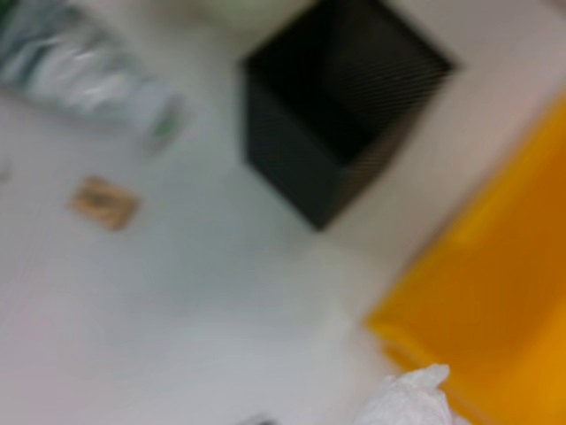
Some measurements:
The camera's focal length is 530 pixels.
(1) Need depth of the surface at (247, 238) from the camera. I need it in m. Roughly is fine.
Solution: ~0.33 m
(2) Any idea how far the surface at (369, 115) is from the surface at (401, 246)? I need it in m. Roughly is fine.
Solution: ~0.08 m
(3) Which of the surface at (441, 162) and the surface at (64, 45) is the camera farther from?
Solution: The surface at (441, 162)
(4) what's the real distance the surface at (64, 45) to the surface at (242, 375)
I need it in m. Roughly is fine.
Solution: ~0.21 m
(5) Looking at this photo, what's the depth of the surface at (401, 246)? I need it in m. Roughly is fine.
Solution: ~0.33 m
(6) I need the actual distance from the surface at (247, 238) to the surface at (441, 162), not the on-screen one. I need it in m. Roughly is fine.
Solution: ~0.13 m
